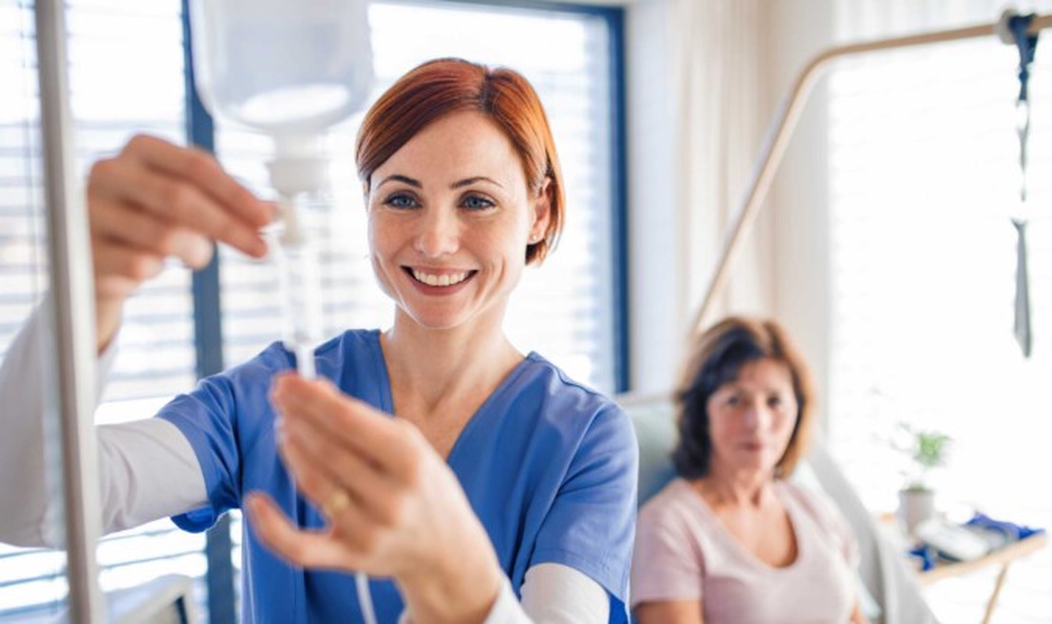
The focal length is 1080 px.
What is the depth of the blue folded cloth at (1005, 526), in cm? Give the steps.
Edges: (973, 514), (1043, 532)
True size ≈ 17.1 cm
Size in the image = √((1043 - 973)² + (532 - 514)²) = 72 px
Distance from the camera = focal length · true size / size in the image = 1080 · 17.1 / 72 = 256.5 cm
